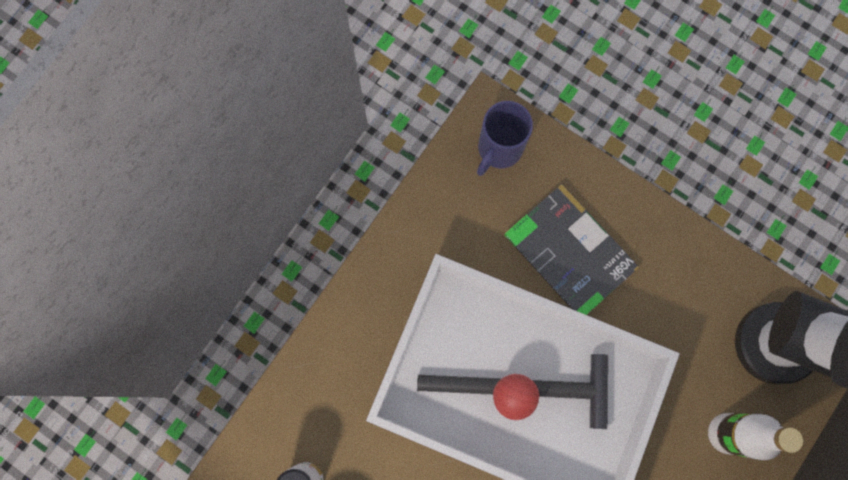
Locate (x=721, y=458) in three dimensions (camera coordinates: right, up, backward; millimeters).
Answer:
(445, -327, -1341)

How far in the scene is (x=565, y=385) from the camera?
52.47 inches

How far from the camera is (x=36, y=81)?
923mm

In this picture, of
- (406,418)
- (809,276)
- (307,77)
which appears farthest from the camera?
(809,276)

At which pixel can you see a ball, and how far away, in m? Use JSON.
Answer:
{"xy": [516, 397], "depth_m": 1.265}

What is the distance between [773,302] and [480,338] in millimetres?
444

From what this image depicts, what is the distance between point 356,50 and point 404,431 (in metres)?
1.332

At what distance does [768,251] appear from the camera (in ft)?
7.417

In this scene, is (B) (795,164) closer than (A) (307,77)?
No

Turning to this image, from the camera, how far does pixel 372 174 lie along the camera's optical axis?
2291mm

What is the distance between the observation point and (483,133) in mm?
1323

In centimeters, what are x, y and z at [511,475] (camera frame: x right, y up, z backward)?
(12.3, -33.2, -126.3)

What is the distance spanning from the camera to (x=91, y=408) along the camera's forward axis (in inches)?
86.01

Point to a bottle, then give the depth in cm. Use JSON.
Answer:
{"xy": [752, 436], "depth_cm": 119.0}

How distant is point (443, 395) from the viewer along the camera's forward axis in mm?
1353

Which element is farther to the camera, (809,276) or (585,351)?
(809,276)

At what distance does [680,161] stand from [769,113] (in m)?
0.270

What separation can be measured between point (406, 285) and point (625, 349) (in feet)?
1.143

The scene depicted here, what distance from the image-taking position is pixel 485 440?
1.341m
